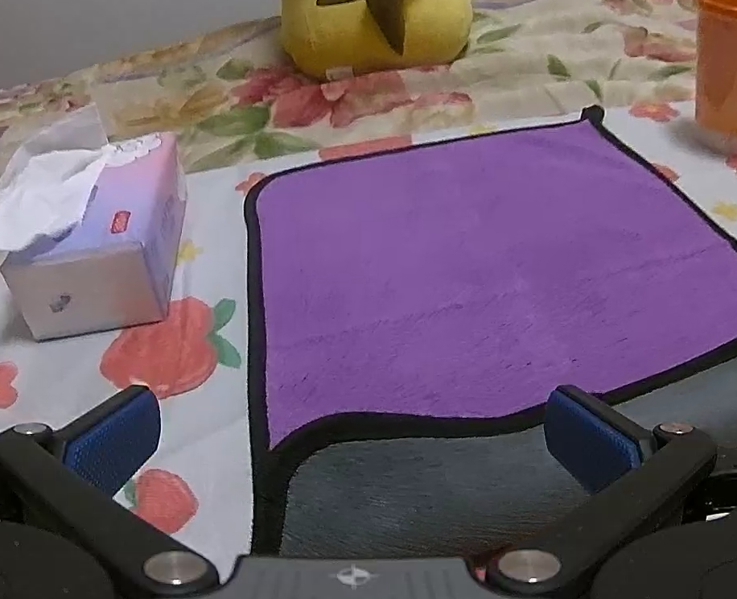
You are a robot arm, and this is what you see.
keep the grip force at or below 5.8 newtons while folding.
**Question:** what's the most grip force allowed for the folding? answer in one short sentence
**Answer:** the grip force limit is 5.8 newtons.

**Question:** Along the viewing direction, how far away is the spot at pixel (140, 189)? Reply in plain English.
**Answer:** Looks like 33.5 centimetres.

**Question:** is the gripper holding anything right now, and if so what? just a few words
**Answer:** nothing, it's empty

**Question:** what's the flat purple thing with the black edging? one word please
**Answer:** towel

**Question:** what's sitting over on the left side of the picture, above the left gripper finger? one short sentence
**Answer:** it's a pack of tissues with one sticking out of the top.

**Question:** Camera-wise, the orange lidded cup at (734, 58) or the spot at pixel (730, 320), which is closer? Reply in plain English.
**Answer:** The spot at pixel (730, 320) is closest.

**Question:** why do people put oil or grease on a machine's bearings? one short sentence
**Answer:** it cuts down friction and wear so the parts turn smoothly.

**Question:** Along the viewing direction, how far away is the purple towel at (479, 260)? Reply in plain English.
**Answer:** I'd estimate 33.6 centimetres.

